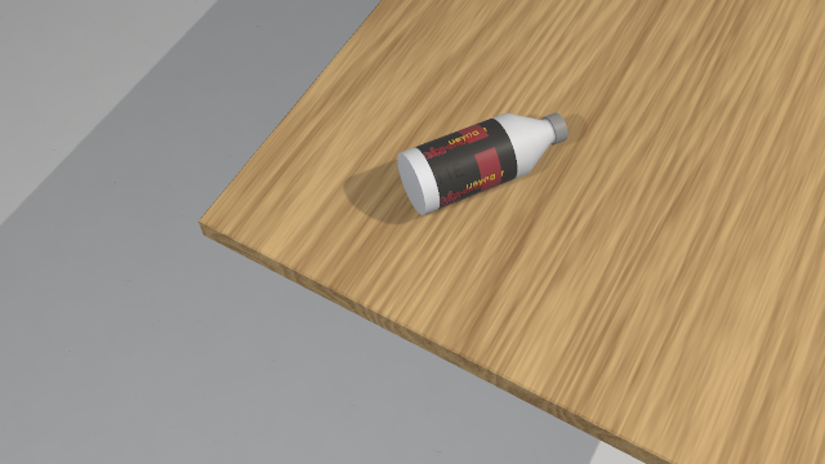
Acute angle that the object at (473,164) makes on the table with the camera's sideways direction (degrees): 25°
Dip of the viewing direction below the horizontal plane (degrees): 58°
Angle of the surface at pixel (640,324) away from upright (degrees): 90°
